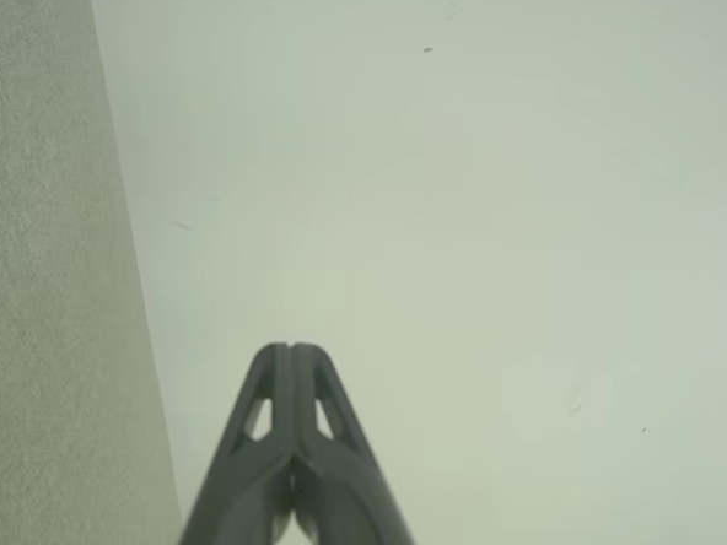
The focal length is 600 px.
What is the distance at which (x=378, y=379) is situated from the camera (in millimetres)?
744

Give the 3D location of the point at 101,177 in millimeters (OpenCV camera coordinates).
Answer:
(-155, -58, 338)

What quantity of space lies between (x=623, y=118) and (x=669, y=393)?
0.357 m

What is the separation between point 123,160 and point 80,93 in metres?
0.286

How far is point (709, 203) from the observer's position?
65.0cm

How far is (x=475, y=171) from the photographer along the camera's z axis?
2.039 feet

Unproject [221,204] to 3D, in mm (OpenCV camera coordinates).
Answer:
(-148, -73, 617)

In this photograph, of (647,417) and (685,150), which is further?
(647,417)

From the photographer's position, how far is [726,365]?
0.756 m

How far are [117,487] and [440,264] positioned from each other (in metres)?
0.417

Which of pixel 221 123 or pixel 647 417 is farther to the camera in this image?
pixel 647 417

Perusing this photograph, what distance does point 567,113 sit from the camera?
1.966 ft

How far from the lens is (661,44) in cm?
57.2

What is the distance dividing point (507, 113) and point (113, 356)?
426 millimetres

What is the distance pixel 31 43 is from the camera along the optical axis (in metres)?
0.243

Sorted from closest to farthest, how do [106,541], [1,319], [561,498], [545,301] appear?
1. [1,319]
2. [106,541]
3. [545,301]
4. [561,498]

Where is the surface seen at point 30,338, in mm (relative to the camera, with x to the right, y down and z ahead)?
(-143, 28, 238)

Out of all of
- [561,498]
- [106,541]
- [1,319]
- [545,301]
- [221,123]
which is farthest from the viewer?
[561,498]

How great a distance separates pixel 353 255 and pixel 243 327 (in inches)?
6.36

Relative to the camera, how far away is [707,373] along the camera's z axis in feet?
2.490

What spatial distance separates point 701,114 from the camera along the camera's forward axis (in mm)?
605

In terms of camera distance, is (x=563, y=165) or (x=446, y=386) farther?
(x=446, y=386)

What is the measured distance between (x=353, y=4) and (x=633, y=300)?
0.438 m
